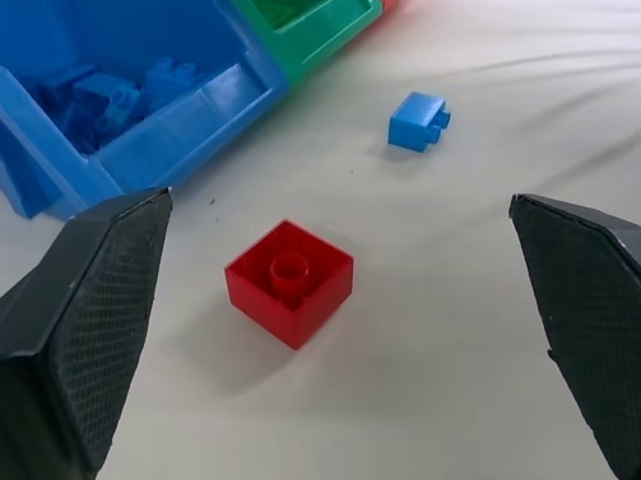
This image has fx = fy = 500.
If the gripper were directly over the blue block at [418, 122] but should be over the red block at [291, 279], which way should it shift to correct the error, left or right? Left.
Would a hand coming straight in from the left edge of the frame pass the red block at [291, 279]'s horizontal position before reaching the blue block at [418, 122]'s? Yes.
